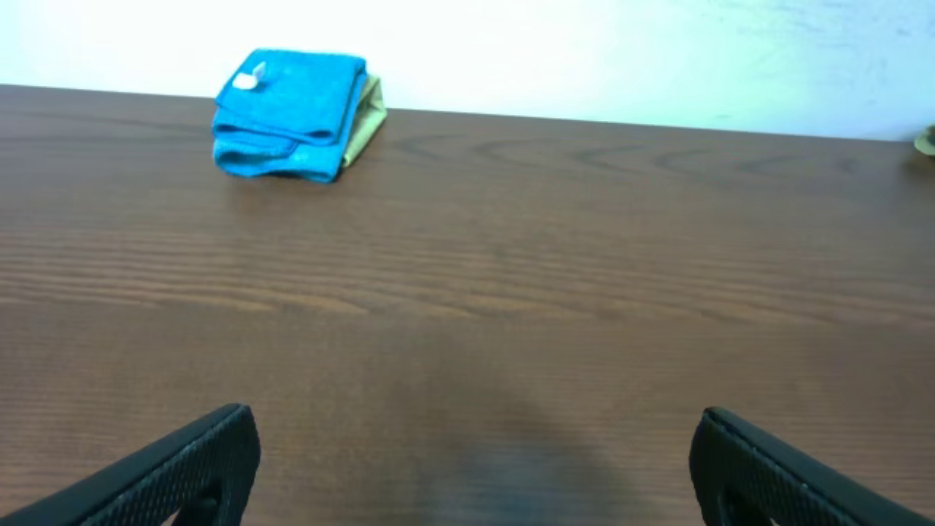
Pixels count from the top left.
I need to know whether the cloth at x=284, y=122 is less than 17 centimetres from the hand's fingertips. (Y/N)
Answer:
N
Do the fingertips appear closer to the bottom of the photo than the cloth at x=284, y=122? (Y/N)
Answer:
Y
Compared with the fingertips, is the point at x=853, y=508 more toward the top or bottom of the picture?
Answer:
bottom
